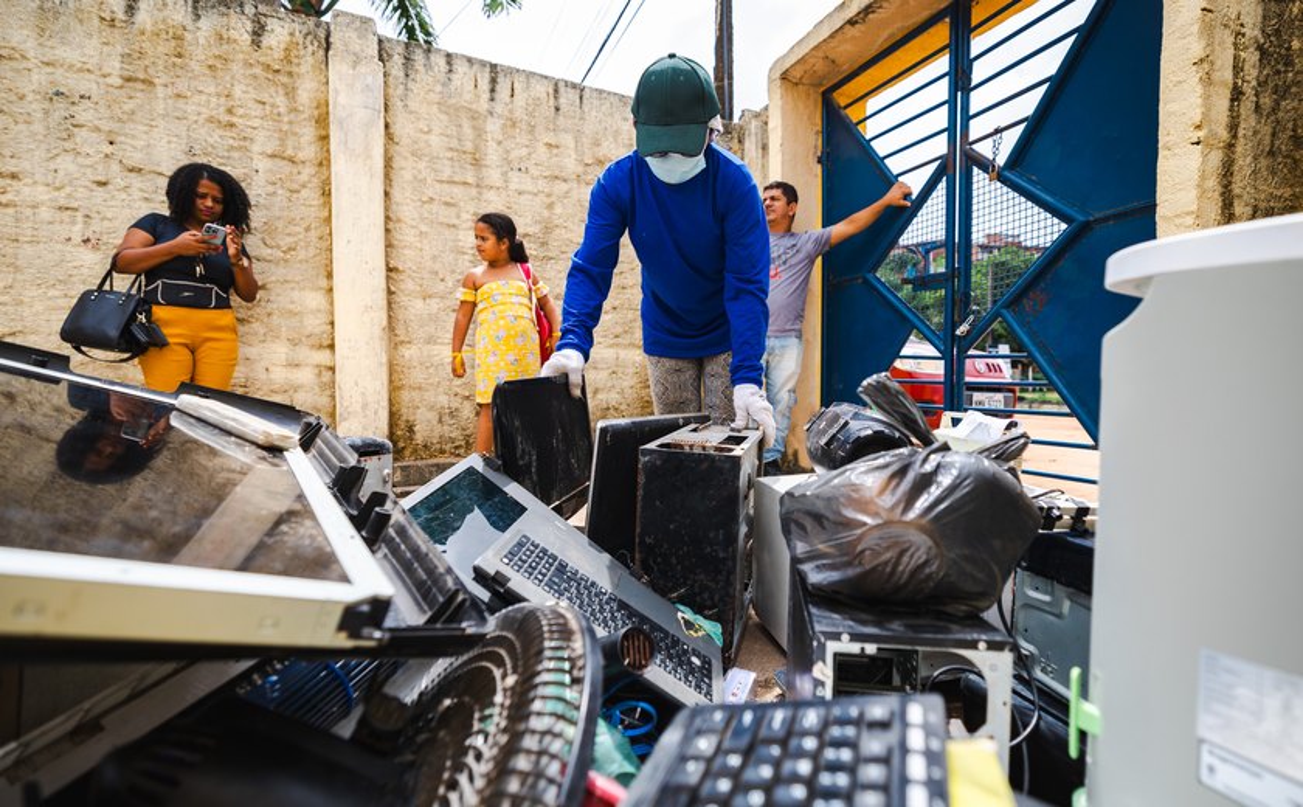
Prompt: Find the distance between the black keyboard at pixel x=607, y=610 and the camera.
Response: Roughly 3.2 feet from the viewpoint.

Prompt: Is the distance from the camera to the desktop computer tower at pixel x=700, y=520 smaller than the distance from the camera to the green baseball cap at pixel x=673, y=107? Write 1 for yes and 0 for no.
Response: 1

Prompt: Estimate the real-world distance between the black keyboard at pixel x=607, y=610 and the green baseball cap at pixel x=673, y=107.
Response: Somewhere around 3.4 feet.

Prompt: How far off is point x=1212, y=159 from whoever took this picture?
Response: It's about 4.8 feet away.

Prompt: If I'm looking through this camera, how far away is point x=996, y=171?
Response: Estimated at 6.9 feet.

